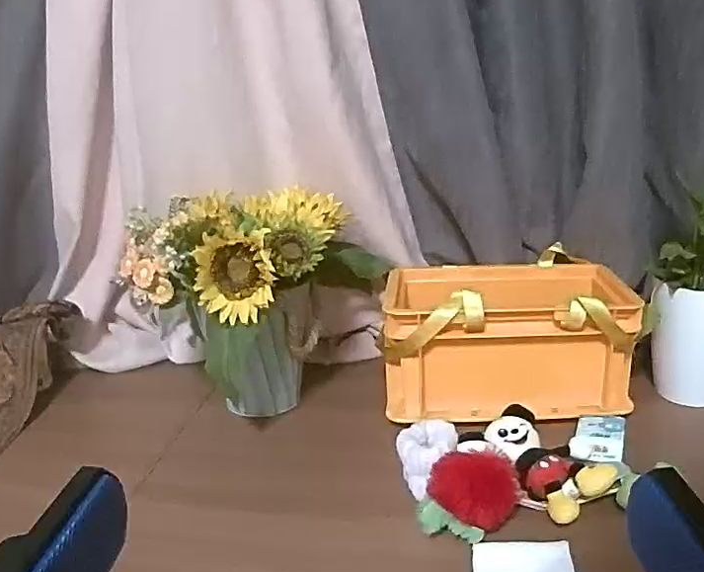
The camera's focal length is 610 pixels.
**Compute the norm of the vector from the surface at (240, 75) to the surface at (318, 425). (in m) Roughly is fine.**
0.46

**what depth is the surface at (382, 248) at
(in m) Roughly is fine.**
0.81

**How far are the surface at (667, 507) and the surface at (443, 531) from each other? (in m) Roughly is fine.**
0.44

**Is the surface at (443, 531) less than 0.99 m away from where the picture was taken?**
Yes

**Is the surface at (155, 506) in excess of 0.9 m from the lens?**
No

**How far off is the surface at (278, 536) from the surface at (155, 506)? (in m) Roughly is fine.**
0.14

